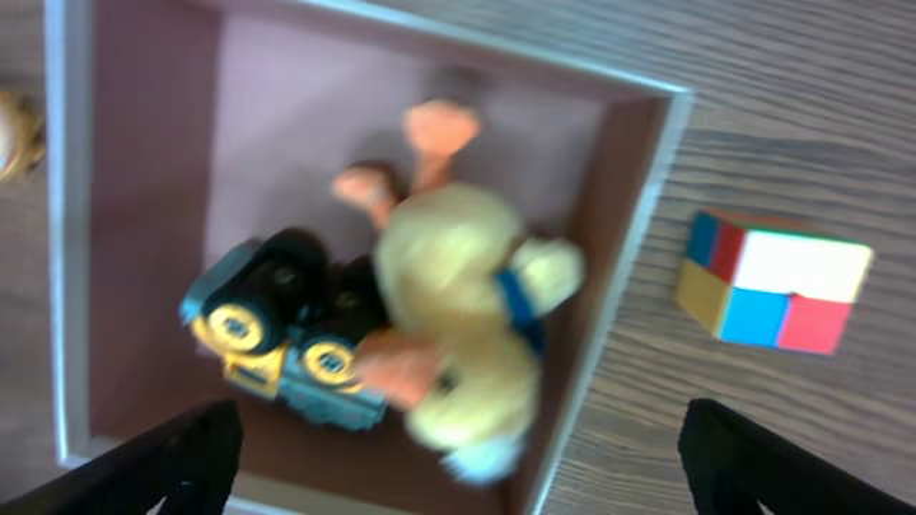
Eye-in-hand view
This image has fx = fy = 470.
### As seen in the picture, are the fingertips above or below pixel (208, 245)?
Below.

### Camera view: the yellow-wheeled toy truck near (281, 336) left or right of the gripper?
Left.

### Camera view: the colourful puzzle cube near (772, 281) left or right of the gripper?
Right.

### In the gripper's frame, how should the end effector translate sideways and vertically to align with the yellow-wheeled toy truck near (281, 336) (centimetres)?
Left: 7.5 centimetres / down: 4.4 centimetres.

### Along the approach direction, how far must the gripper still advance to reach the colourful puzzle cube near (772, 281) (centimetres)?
Around 9.8 centimetres.

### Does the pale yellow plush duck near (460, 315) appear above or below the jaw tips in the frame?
Above.

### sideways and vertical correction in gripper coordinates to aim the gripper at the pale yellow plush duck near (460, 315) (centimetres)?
Right: 0.2 centimetres / down: 2.5 centimetres.

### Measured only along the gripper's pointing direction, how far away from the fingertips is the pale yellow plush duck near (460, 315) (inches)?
Around 3.3 inches.

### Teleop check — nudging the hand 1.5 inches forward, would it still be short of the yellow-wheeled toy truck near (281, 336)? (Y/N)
Y.

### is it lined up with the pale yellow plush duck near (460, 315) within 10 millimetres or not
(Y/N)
N.

